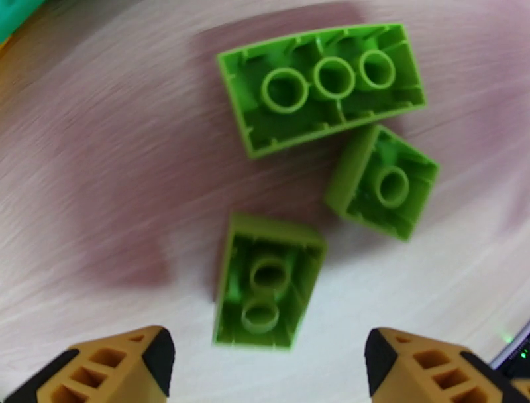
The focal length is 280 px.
hand move to the green brick at [299, 89]:
0.01 metres right, then 0.08 metres up, then 0.03 metres forward
TCP lateral offset to the green lego at [383, 179]:
0.04 metres right
remaining stroke from the jaw tips to the green lego at [383, 179]:
0.03 metres
